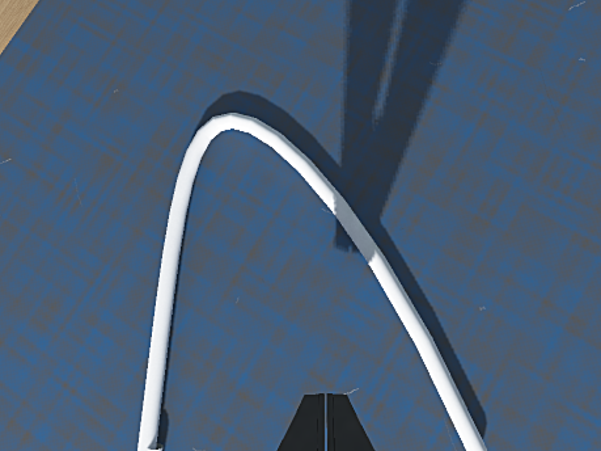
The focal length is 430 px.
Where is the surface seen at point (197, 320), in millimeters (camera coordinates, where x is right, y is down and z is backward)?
(-41, 38, -174)

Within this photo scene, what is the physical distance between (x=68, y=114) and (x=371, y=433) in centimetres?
18.5

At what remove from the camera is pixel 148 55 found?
0.196m

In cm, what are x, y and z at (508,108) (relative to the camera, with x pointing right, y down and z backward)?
(8.4, -4.7, -16.8)

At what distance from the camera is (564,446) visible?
147 mm

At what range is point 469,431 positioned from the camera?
14.7 cm

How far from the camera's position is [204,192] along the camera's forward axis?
18.2cm

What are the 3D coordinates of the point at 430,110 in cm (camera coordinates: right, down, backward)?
(5.3, -4.7, -17.3)

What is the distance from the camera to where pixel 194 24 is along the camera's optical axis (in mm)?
195

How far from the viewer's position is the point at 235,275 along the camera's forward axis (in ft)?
0.572

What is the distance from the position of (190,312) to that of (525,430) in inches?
5.22

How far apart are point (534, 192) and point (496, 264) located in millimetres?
32

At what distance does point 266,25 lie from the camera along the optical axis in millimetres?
190

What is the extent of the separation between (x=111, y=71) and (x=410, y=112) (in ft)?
0.440

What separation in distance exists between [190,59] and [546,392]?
0.196 metres

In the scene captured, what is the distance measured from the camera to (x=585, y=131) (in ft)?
0.532

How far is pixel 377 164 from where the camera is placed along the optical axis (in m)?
0.173
